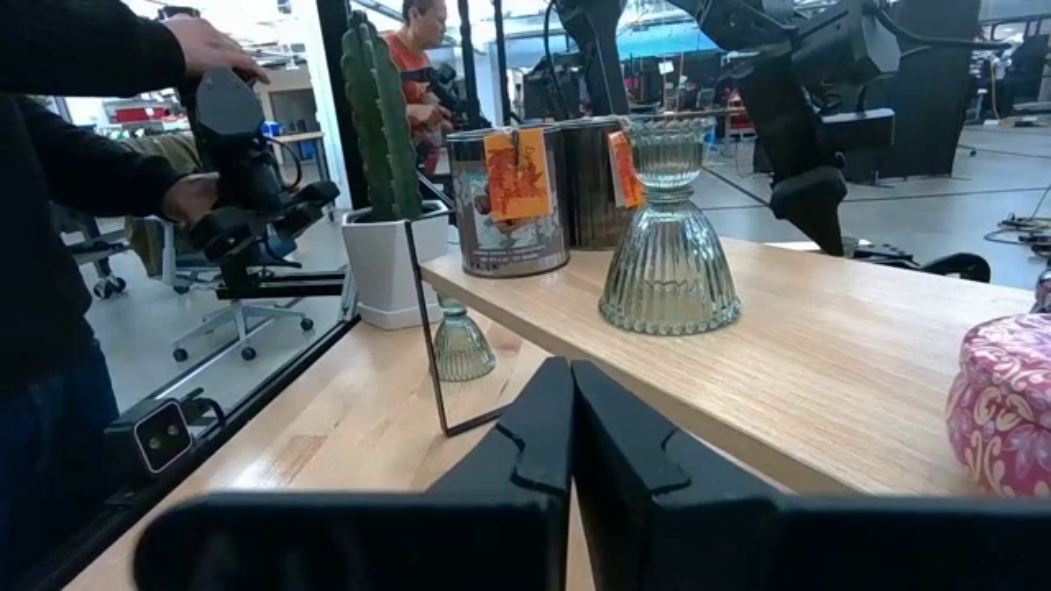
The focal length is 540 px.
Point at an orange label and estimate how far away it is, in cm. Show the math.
Position in the image: (516, 163)
Edges: (513, 136), (522, 217)
Apparent size = √((522 - 513)² + (217 - 136)²) = 81 px
Actual size ≈ 4.8 cm
Distance = focal length × actual size / apparent size = 540 × 4.8 / 81 = 32.0 cm
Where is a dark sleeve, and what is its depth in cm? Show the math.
Position in the image: (110, 181)
Edges: (69, 205), (99, 136)
Apparent size = √((99 - 69)² + (205 - 136)²) = 75 px
Actual size ≈ 7.3 cm
Distance = focal length × actual size / apparent size = 540 × 7.3 / 75 = 52.6 cm
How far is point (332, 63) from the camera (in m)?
0.671
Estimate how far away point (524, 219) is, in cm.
33.0
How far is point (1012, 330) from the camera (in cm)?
13.4
